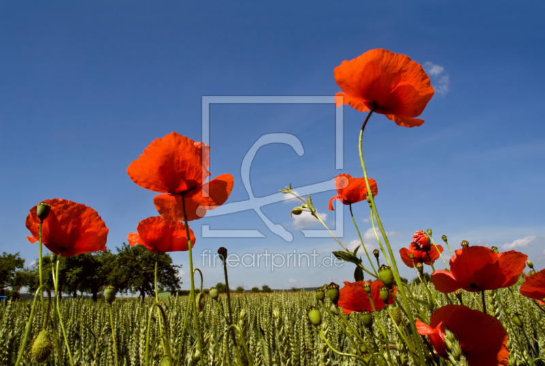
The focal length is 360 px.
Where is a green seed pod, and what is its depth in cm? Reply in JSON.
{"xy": [41, 347], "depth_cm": 24.4}
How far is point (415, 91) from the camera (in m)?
0.259
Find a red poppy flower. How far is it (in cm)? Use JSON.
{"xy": [180, 177], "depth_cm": 27.8}
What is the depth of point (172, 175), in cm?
27.6
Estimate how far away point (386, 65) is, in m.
0.256
